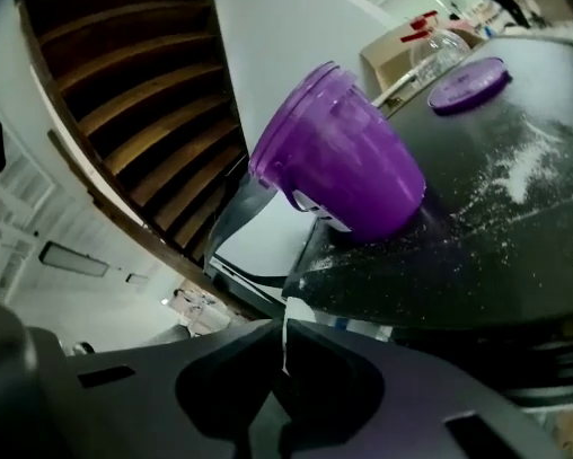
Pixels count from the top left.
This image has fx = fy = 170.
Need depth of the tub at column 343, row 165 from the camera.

approximately 0.138m

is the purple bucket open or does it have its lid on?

open, lid off

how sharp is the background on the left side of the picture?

the background on the left looks soft and a bit blurry.

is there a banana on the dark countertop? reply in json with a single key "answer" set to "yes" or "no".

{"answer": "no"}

